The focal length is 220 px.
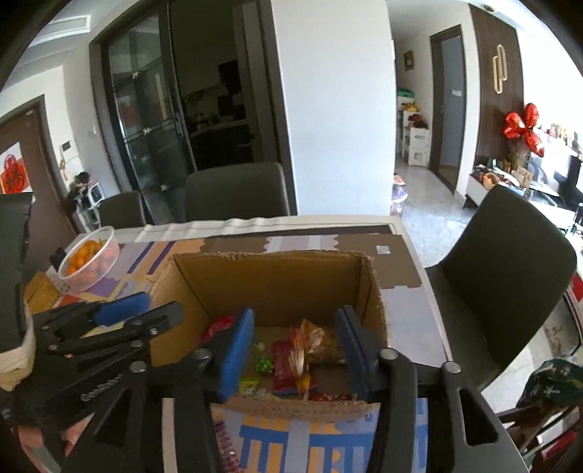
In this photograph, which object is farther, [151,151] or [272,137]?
[151,151]

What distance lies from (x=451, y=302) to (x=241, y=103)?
3.632 m

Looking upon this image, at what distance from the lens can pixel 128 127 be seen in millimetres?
1247

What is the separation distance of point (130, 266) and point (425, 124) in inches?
146.53

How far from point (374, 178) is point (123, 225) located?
1326 mm

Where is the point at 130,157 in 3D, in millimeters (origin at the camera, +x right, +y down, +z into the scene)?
(-1392, -792, 1410)

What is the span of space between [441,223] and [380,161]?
1.071 m

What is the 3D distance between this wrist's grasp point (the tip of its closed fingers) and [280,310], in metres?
0.172

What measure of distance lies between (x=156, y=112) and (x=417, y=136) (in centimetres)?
322.1

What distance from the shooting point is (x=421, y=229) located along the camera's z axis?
1.699m

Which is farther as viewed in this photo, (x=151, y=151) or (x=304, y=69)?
(x=151, y=151)

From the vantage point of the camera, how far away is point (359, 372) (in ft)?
0.241

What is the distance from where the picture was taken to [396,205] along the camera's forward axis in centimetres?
172.5

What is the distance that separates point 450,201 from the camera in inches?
80.61

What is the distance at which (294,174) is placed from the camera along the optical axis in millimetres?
1280

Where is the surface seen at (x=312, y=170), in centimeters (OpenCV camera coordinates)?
(10.3, -46.7, 125.1)

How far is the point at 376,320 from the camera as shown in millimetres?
177

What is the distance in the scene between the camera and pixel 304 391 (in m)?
0.235

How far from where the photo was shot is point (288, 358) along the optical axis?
0.262 m

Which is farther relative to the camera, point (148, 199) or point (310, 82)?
point (148, 199)

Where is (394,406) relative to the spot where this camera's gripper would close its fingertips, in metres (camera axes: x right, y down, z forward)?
(0.027, 0.009, -0.081)

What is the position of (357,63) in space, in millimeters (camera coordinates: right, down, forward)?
(321, -957, 816)

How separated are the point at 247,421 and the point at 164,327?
0.191 metres

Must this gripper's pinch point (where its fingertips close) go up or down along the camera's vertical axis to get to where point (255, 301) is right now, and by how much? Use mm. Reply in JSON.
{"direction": "down", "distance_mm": 30}

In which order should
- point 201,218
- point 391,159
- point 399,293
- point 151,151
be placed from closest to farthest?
point 399,293
point 201,218
point 391,159
point 151,151

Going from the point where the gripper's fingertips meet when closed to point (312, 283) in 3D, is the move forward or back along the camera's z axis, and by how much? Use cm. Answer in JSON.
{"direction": "forward", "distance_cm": 12.4}

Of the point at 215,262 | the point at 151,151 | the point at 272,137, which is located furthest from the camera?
the point at 151,151
